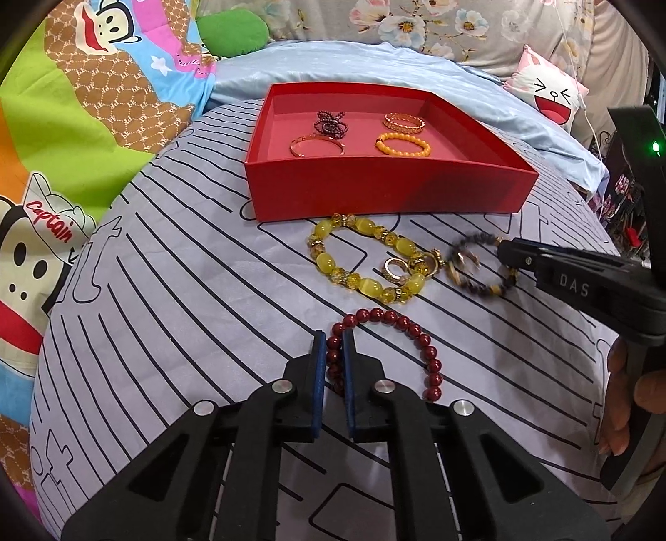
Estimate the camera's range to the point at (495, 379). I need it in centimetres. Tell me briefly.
The point at (495, 379) lies at roughly 11.6 centimetres from the camera.

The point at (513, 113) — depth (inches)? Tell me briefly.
The distance from the camera to the point at (513, 113) is 16.3 inches.

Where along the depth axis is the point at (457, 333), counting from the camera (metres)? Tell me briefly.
The estimated depth of the point at (457, 333) from the camera is 0.134 metres.

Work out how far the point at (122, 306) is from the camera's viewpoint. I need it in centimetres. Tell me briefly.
The distance between the lens and the point at (122, 306) is 12.9 centimetres.

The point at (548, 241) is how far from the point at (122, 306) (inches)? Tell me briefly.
The point at (122, 306) and the point at (548, 241) are 14.4 inches apart.

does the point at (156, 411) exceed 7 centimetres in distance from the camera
yes

